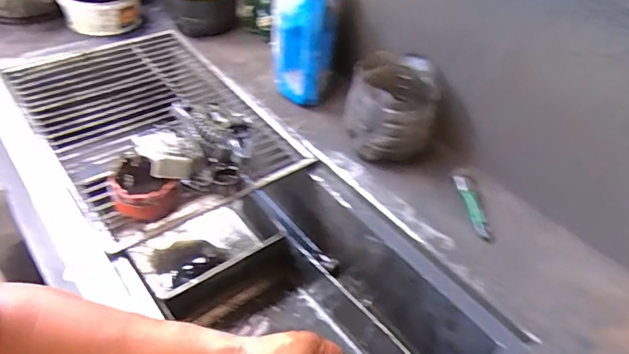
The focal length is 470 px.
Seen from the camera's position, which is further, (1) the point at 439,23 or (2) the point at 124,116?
(2) the point at 124,116

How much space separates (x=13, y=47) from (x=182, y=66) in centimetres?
39.7

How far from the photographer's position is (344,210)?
0.894 meters

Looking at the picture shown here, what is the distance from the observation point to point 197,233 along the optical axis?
102.1cm

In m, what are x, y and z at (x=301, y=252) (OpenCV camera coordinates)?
(-0.026, 0.141, 0.863)

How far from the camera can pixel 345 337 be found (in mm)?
868

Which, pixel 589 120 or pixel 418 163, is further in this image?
pixel 418 163

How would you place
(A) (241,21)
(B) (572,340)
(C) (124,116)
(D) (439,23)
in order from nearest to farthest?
(B) (572,340) < (D) (439,23) < (C) (124,116) < (A) (241,21)

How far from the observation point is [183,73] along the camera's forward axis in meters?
1.098

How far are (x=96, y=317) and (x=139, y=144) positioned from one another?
1.345 feet

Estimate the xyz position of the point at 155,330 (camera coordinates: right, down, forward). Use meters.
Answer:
(-0.154, 0.149, 0.442)

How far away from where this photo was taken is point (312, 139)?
991 mm

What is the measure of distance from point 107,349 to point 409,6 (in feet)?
2.545

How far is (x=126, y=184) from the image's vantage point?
716mm

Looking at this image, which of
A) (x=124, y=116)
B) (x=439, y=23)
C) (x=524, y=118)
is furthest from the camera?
(x=124, y=116)

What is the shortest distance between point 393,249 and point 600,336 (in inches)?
12.76

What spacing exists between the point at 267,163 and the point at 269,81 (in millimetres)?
270

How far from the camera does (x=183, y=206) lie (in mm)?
832

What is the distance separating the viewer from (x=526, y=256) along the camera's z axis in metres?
0.778

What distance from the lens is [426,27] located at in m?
0.890

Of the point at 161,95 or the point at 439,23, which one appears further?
the point at 161,95

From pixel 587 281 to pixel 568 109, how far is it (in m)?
0.271

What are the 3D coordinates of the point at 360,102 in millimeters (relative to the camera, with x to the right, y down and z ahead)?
(86, -141, 898)
